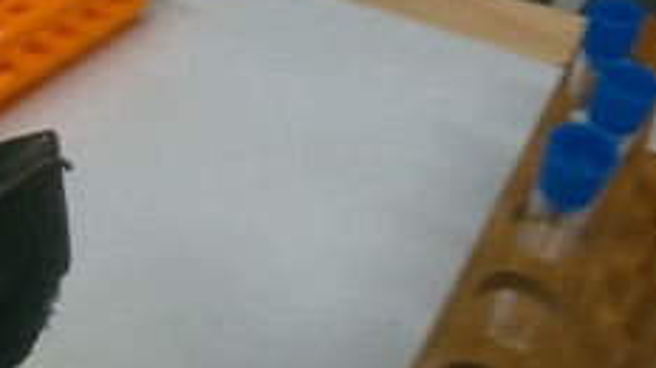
Query: need width of the blue cap at (578, 151)
Result: 1.5 cm
